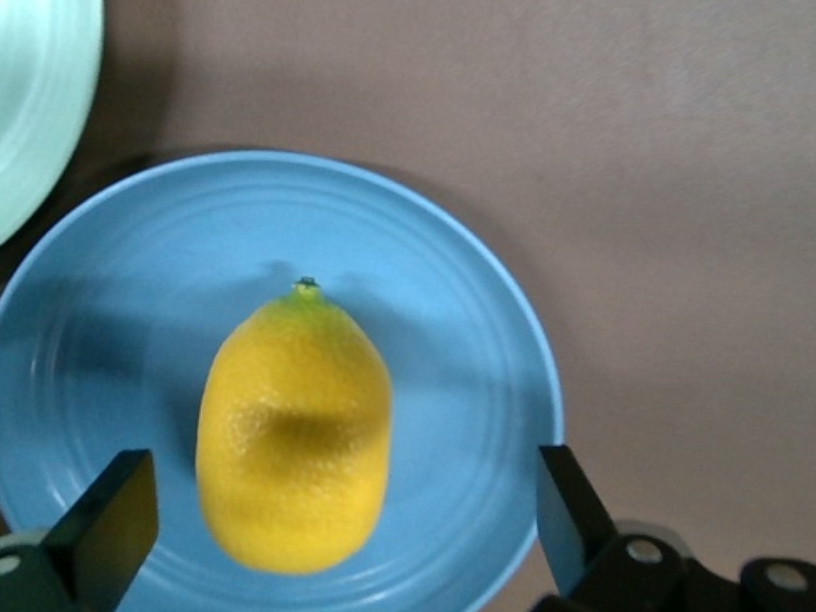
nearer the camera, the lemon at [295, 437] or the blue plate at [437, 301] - The lemon.
